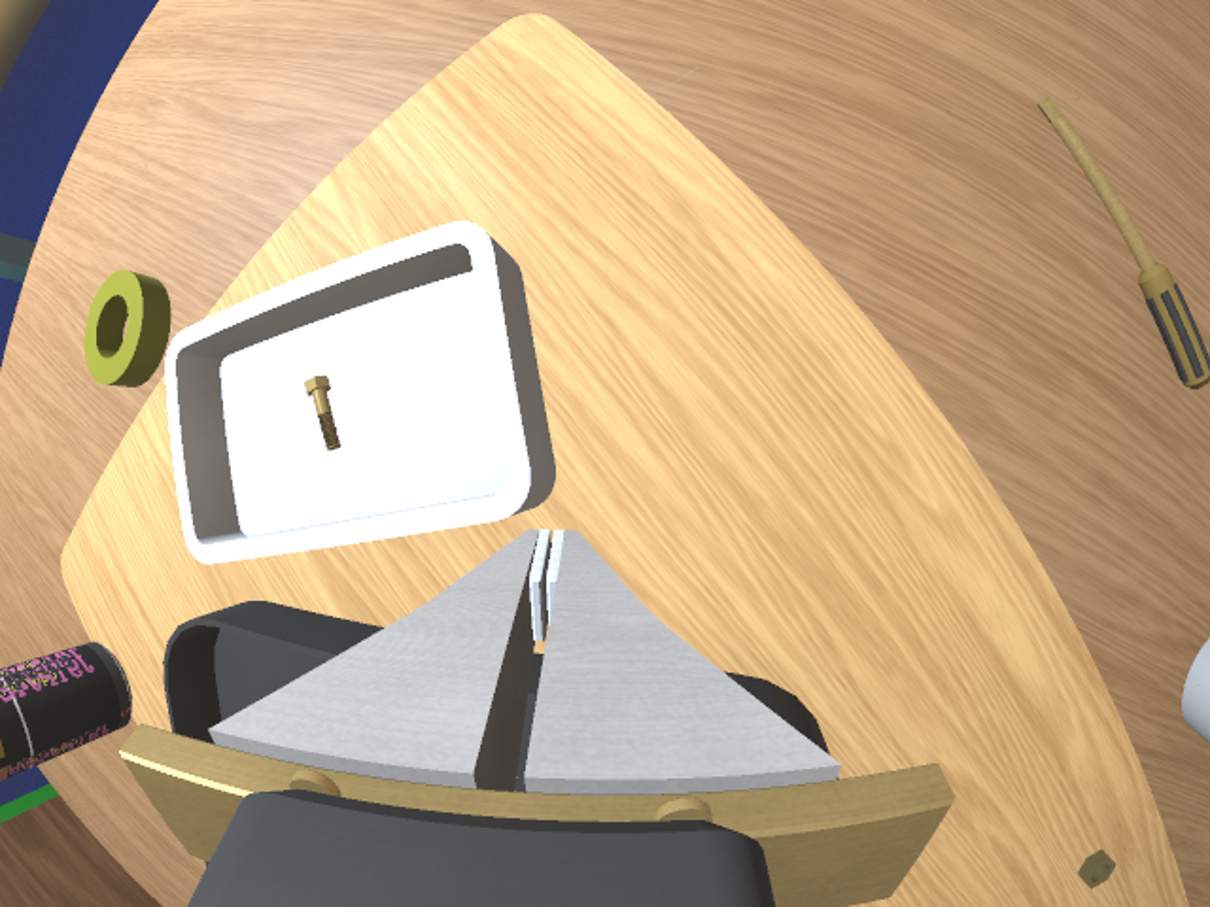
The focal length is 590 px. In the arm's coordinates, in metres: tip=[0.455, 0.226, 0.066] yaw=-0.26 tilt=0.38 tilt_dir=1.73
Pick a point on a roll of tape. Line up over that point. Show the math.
Roll of tape: pixel (140, 331)
Spot straight below the gripper: (615, 513)
Gap right in the image ~ -0.221 m
Gap up in the image ~ 0.076 m
Image right, in the arm's axes = (cos(yaw), sin(yaw)) = (cos(-0.26), sin(-0.26)) = (0.966, -0.257)
Image up, in the arm's axes = (-sin(yaw), cos(yaw)) = (0.257, 0.966)
Move = gap right * image right + gap up * image up = -0.221 * (0.966, -0.257) + 0.076 * (0.257, 0.966) = (-0.194, 0.130) m
New position = tip + move = (0.455, 0.226) + (-0.194, 0.130) = (0.261, 0.356) m
Distance to move = sqrt((-0.194)**2 + 0.130**2) = 0.234 m
Lined up before the move (within 0.02 m)? 0.234 >= 0.02, so no
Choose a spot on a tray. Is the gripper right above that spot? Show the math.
Tray: pixel (380, 401)
Spot straight below the gripper: (615, 513)
Gap right in the image ~ -0.087 m
Gap up in the image ~ 0.038 m
Image right, in the arm's axes = (cos(yaw), sin(yaw)) = (cos(-0.26), sin(-0.26)) = (0.966, -0.257)
Image up, in the arm's axes = (-sin(yaw), cos(yaw)) = (0.257, 0.966)
Move = gap right * image right + gap up * image up = -0.087 * (0.966, -0.257) + 0.038 * (0.257, 0.966) = (-0.074, 0.059) m
New position = tip + move = (0.455, 0.226) + (-0.074, 0.059) = (0.381, 0.285) m
Distance to move = sqrt((-0.074)**2 + 0.059**2) = 0.095 m
Lined up (within 0.02 m)? 0.095 >= 0.02, so no
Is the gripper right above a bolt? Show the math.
Bolt: pixel (324, 409)
Spot straight below the gripper: (615, 513)
Gap right in the image ~ -0.108 m
Gap up in the image ~ 0.035 m
Image right, in the arm's axes = (cos(yaw), sin(yaw)) = (cos(-0.26), sin(-0.26)) = (0.966, -0.257)
Image up, in the arm's axes = (-sin(yaw), cos(yaw)) = (0.257, 0.966)
Move = gap right * image right + gap up * image up = -0.108 * (0.966, -0.257) + 0.035 * (0.257, 0.966) = (-0.095, 0.062) m
New position = tip + move = (0.455, 0.226) + (-0.095, 0.062) = (0.360, 0.288) m
Distance to move = sqrt((-0.095)**2 + 0.062**2) = 0.113 m
Lined up (within 0.02 m)? 0.113 >= 0.02, so no
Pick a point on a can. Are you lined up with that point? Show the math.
Can: pixel (59, 705)
Spot straight below the gripper: (615, 513)
Gap right in the image ~ -0.272 m
Gap up in the image ~ -0.109 m
Image right, in the arm's axes = (cos(yaw), sin(yaw)) = (cos(-0.26), sin(-0.26)) = (0.966, -0.257)
Image up, in the arm's axes = (-sin(yaw), cos(yaw)) = (0.257, 0.966)
Move = gap right * image right + gap up * image up = -0.272 * (0.966, -0.257) + (-0.109) * (0.257, 0.966) = (-0.291, -0.035) m
New position = tip + move = (0.455, 0.226) + (-0.291, -0.035) = (0.164, 0.191) m
Distance to move = sqrt((-0.291)**2 + (-0.035)**2) = 0.293 m
Lined up (within 0.02 m)? 0.293 >= 0.02, so no
